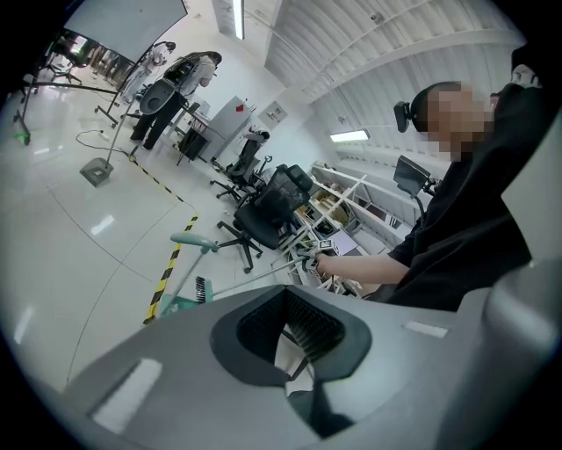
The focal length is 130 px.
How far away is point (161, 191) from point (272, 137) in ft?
9.582

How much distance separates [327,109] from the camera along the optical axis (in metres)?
2.627

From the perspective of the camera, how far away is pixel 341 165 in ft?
12.571

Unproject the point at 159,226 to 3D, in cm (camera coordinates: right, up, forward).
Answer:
(-100.5, -3.3, 84.4)

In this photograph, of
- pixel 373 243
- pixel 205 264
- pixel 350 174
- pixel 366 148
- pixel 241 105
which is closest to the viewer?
pixel 205 264

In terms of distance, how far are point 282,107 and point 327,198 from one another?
8.547 ft

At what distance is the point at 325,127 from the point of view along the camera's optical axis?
130.85 inches

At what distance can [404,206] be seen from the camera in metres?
1.439

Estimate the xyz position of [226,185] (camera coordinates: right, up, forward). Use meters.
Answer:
(-1.205, 0.793, 2.620)

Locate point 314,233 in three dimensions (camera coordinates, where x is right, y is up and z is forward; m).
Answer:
(0.346, -0.120, 1.408)

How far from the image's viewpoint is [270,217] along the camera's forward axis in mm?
1593

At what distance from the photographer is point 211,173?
2492 mm

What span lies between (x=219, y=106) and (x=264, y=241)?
11.638ft

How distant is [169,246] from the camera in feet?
2.703

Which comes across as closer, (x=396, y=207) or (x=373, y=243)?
(x=396, y=207)

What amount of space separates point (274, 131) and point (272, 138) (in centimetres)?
19.0

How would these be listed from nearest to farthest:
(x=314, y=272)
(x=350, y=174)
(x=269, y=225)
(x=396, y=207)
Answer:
(x=314, y=272)
(x=269, y=225)
(x=396, y=207)
(x=350, y=174)

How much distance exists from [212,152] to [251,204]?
2185 mm

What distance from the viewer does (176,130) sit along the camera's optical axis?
2362mm

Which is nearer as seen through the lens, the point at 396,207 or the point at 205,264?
the point at 205,264

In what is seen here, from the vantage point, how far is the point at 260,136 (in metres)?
1.796

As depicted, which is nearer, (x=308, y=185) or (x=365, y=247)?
(x=308, y=185)

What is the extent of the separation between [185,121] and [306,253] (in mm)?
4161
